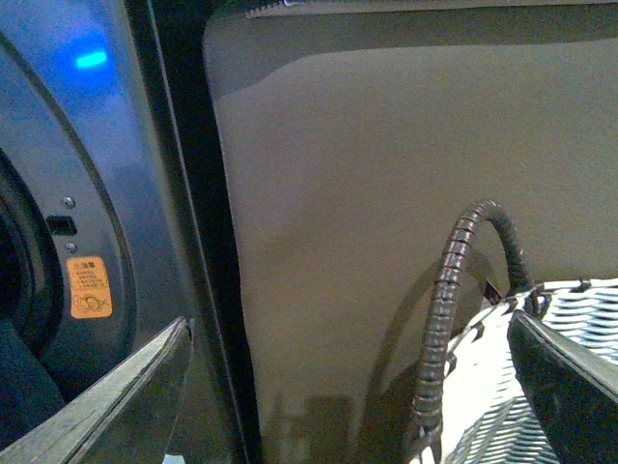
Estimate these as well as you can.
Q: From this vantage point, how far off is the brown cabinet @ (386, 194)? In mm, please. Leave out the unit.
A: 260
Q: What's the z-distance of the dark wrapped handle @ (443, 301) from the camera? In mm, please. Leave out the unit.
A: 162
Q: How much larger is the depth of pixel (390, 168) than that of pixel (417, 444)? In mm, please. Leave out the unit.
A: 90
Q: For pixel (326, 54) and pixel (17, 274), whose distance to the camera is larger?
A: pixel (17, 274)
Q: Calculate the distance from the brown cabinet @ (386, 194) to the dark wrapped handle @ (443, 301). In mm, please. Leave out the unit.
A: 113
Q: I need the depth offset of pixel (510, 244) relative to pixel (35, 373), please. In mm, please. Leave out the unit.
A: -127
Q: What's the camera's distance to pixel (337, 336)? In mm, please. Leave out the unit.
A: 322
